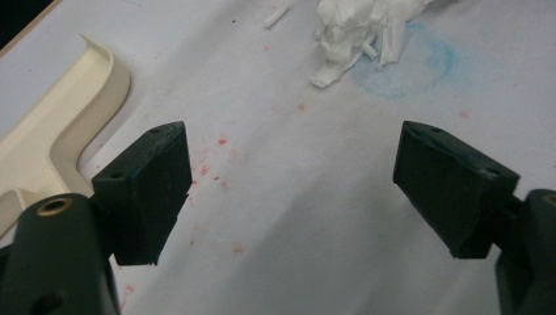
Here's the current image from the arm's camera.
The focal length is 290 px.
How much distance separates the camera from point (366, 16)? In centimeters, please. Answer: About 13.0cm
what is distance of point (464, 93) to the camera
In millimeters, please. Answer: About 119mm
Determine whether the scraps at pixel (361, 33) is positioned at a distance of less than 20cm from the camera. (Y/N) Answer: Y
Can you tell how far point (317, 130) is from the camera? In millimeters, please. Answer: About 135mm
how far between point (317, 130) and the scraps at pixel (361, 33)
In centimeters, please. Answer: About 5.0cm
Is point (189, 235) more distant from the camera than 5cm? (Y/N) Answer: Y
